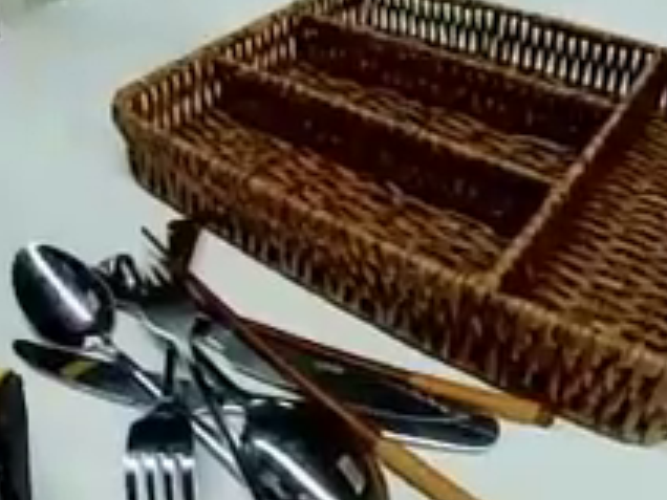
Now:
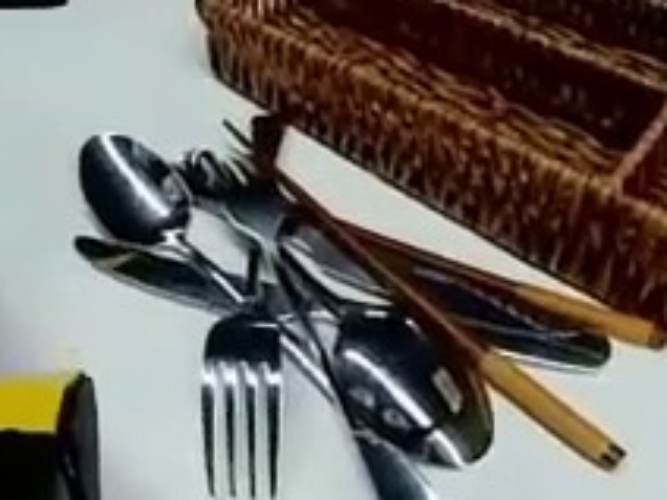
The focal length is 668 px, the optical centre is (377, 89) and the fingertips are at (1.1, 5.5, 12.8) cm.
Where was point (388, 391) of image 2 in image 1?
[294, 475]
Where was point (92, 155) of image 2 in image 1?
[23, 265]
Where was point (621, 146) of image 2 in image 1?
[505, 239]
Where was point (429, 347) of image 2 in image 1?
[329, 434]
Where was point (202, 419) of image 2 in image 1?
out of view
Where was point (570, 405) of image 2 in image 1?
[458, 483]
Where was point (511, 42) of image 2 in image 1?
[404, 141]
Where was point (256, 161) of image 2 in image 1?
[170, 266]
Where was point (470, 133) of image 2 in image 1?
[357, 239]
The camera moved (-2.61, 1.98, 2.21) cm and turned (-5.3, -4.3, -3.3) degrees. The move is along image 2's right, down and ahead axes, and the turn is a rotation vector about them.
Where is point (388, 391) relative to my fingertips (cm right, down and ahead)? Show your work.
Match in image 1: (294, 475)
Lens distortion: too large to triangulate
Estimated depth ≈ 20.6 cm
Right of the camera ≈ 0.4 cm
Down from the camera ≈ 10.1 cm
Offset = (right, down, depth) − fingertips = (0.4, 10.1, 20.6) − (1.1, 5.5, 12.8) = (-0.7, 4.6, 7.8) cm
Would closing now pinch that exact spot? no
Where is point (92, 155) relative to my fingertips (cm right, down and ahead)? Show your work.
Match in image 1: (23, 265)
Lens distortion: too large to triangulate
Estimated depth ≈ 28.0 cm
Right of the camera ≈ -12.8 cm
Down from the camera ≈ 3.0 cm
Offset = (right, down, depth) − fingertips = (-12.8, 3.0, 28.0) − (1.1, 5.5, 12.8) = (-13.9, -2.5, 15.2) cm
Would closing now pinch that exact spot? no
